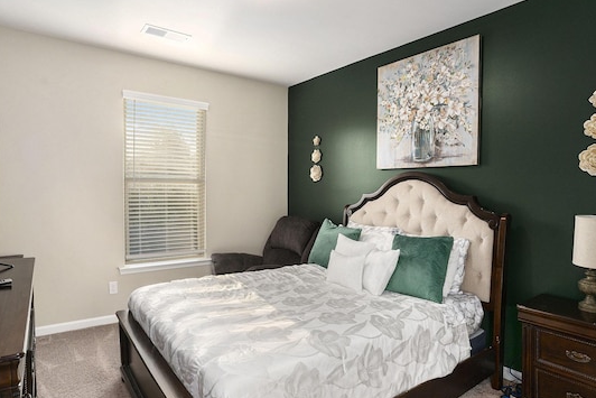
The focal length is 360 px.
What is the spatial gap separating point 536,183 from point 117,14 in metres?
3.39

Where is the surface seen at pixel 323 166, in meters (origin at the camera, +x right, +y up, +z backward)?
(0.31, 0.40, -4.38)

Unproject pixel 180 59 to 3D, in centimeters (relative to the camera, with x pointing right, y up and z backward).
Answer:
(-125, 148, -385)

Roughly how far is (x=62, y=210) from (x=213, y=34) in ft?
7.07

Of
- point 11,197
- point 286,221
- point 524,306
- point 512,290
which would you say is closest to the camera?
point 524,306

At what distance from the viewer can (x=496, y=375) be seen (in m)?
2.56

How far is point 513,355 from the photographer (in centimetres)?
267

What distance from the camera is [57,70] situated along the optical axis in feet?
11.0

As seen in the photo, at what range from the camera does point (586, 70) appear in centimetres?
230

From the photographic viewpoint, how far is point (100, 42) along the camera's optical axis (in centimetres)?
339

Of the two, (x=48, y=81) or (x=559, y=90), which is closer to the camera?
(x=559, y=90)

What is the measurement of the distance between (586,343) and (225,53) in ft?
11.9

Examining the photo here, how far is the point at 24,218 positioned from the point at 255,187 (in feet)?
7.79

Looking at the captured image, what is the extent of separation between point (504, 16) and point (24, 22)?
12.7 ft

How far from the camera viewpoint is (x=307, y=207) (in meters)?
4.61

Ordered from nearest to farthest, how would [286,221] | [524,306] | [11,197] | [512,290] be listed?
[524,306]
[512,290]
[11,197]
[286,221]

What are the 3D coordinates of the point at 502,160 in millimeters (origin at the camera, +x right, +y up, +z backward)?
(1553, 291, -2732)

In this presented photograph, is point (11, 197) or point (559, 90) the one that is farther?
point (11, 197)

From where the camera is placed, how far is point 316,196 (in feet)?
14.7

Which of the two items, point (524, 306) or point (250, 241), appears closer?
point (524, 306)

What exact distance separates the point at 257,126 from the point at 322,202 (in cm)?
129

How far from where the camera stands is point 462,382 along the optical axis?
7.74ft

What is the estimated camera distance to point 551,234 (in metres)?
2.48
